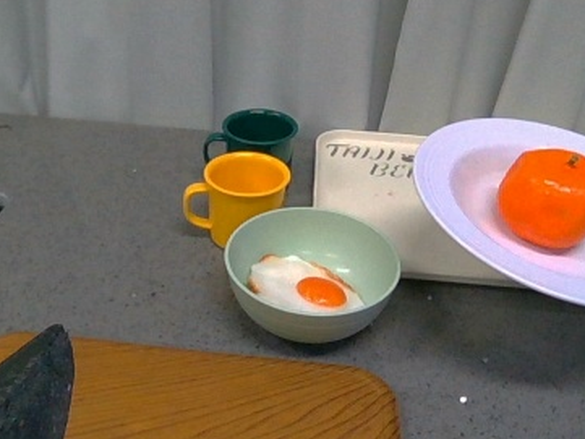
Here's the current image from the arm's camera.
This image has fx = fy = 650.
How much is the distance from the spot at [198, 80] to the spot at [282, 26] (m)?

The distance of the spot at [198, 80] from the spot at [282, 26] is about 0.117 m.

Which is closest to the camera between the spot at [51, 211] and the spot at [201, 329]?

For the spot at [51, 211] versus the spot at [201, 329], closer to the camera is the spot at [201, 329].

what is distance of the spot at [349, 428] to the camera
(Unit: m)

The distance from the camera to the spot at [349, 428] is 0.413 m.

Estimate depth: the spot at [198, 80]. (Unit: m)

Along the camera's viewing axis, the spot at [198, 80] is 0.758 m out.

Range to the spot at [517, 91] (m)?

The distance from the camera to the spot at [517, 91] comes out to 0.735 m.

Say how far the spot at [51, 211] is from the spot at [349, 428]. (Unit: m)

Measured point to point, the spot at [51, 211] and the spot at [349, 428] are 0.374 m apart.

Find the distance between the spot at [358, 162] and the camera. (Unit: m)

The spot at [358, 162] sits 0.745 m from the camera.

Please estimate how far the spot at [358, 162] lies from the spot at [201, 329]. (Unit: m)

The direct distance between the spot at [358, 162] and the spot at [201, 329] works out to 0.325 m.

